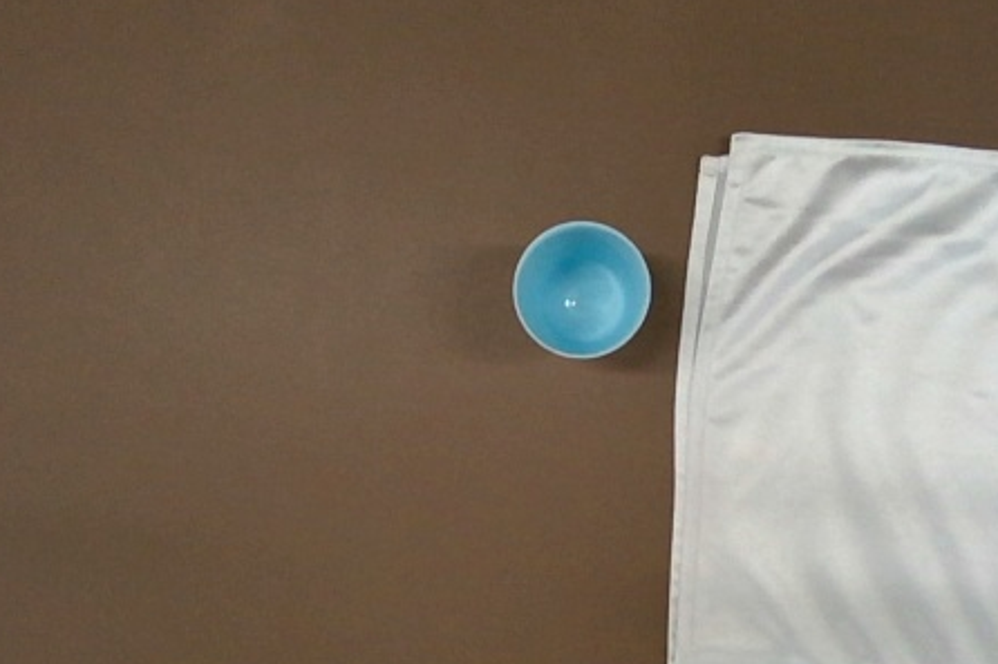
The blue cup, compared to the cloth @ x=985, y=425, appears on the left side in the image.
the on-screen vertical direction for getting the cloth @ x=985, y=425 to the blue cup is up
